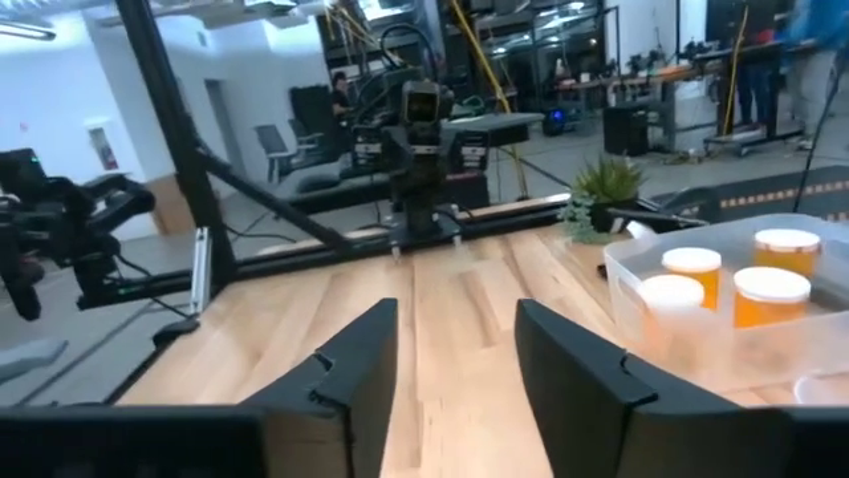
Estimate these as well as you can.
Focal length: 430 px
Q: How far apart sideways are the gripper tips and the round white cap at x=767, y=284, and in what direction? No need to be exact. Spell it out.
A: right: twenty-five centimetres
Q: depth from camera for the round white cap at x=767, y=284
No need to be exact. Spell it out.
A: thirty-two centimetres
